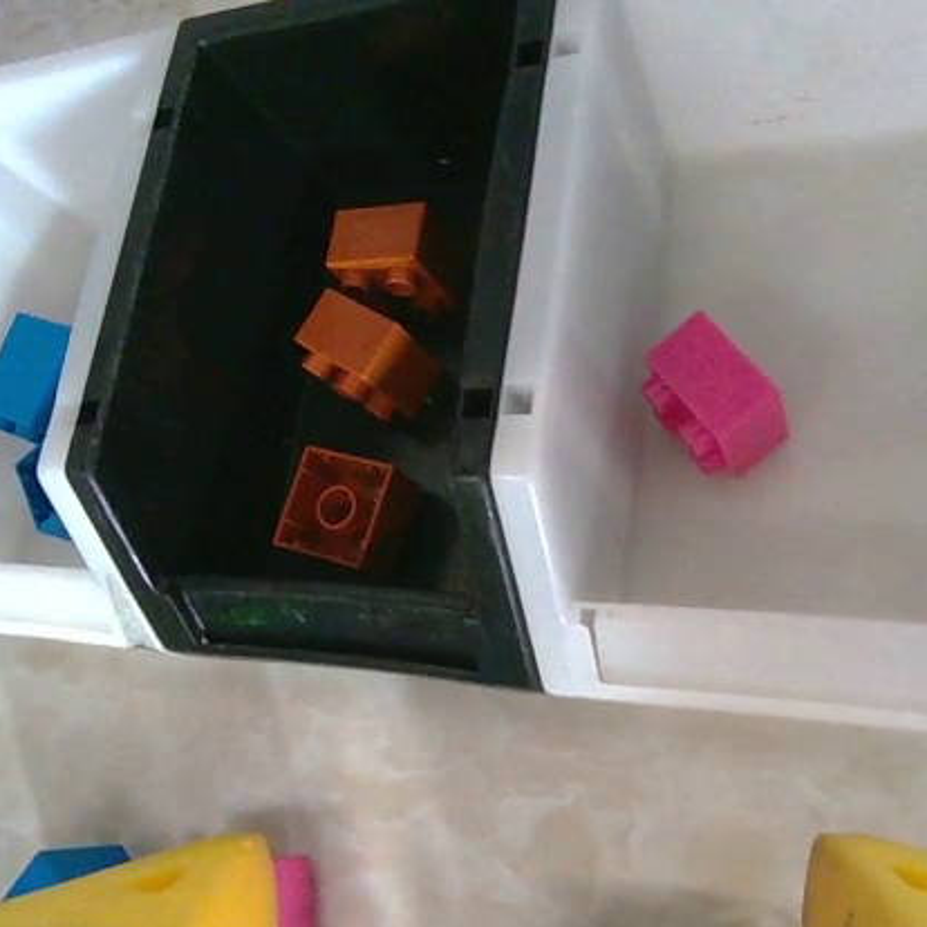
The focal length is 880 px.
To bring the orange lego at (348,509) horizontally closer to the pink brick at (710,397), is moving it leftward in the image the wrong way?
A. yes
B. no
A
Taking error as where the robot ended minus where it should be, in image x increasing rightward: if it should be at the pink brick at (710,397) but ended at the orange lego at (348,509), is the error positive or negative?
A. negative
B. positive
A
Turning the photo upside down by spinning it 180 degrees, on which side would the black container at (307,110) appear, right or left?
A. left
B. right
B
